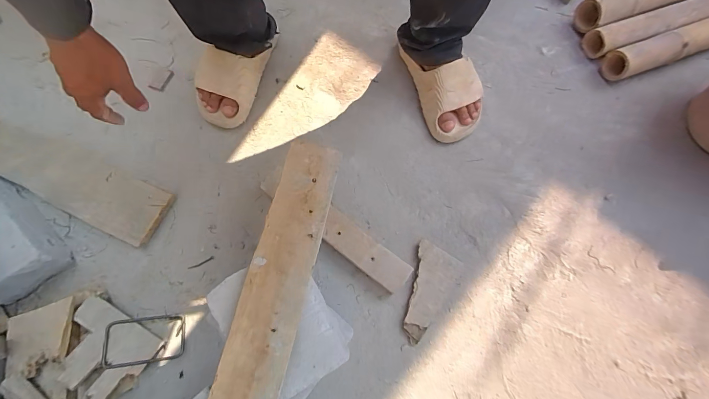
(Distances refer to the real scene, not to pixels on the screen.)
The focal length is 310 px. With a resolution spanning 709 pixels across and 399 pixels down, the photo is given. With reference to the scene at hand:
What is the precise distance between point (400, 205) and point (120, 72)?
0.491 metres

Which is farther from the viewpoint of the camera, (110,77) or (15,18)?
(15,18)

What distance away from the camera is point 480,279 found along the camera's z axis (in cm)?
57.4

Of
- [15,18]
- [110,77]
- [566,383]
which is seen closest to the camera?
[110,77]

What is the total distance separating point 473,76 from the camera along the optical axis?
0.642 m

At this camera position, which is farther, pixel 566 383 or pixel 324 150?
pixel 566 383

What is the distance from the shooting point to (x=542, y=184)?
0.628 meters

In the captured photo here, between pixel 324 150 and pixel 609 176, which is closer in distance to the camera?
pixel 324 150

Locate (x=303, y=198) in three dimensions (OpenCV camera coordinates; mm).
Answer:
(-74, -1, 451)

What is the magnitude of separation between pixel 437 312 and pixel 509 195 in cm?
27.3

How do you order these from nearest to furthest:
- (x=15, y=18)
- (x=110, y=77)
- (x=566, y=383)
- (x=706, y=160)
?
1. (x=110, y=77)
2. (x=566, y=383)
3. (x=706, y=160)
4. (x=15, y=18)

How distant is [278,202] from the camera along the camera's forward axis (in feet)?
1.463

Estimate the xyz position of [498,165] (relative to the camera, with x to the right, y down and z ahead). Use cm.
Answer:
(29.8, -7.0, 64.0)

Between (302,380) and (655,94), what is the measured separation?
0.965 metres

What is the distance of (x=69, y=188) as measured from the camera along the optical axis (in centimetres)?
60.5

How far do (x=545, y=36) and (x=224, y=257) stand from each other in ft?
2.880

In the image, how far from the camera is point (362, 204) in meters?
0.622

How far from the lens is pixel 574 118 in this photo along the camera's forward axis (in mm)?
672

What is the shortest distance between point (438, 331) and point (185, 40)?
83.2 cm

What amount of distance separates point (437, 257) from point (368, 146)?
26.5 centimetres

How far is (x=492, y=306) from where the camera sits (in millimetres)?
562

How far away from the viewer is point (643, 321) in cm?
54.3

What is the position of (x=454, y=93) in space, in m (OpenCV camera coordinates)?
(0.203, -0.216, 0.629)
